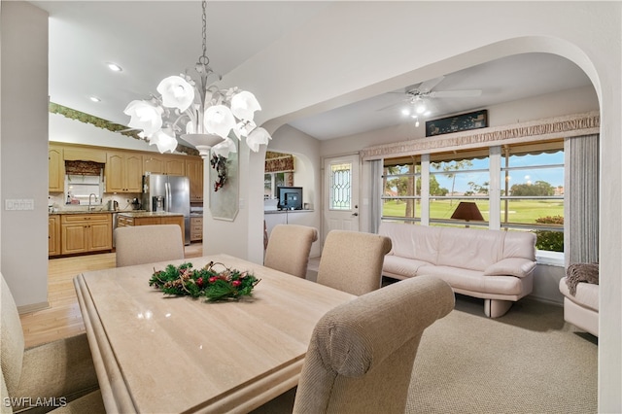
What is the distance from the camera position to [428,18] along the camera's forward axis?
2.07 m

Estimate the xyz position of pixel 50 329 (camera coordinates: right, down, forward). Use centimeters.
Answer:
(-221, 104, 253)

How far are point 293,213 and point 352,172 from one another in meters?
1.35

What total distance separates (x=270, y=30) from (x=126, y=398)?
3.50 meters

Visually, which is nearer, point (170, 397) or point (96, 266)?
point (170, 397)

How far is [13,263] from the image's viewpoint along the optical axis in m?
2.79

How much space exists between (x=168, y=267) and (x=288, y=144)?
4.21m

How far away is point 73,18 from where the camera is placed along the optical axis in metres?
3.04

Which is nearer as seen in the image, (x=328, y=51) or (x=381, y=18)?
(x=381, y=18)

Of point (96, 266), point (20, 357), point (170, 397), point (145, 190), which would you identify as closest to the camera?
point (170, 397)

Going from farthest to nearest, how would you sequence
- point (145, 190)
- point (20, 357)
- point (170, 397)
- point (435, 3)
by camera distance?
1. point (145, 190)
2. point (435, 3)
3. point (20, 357)
4. point (170, 397)

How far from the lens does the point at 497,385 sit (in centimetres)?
190

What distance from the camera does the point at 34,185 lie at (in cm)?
288

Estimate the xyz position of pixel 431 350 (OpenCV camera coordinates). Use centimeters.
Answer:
(93, 112, 232)

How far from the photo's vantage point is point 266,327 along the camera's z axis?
42.6 inches

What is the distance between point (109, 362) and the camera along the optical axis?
0.84 m

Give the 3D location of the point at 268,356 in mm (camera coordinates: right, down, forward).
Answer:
(-126, 443, 884)

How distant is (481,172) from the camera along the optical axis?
4.18 meters

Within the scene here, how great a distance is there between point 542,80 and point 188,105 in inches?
142

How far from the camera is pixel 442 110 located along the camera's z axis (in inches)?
163

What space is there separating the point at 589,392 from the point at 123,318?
2.62m

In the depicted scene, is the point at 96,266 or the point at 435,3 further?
the point at 96,266

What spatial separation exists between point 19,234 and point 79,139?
405cm
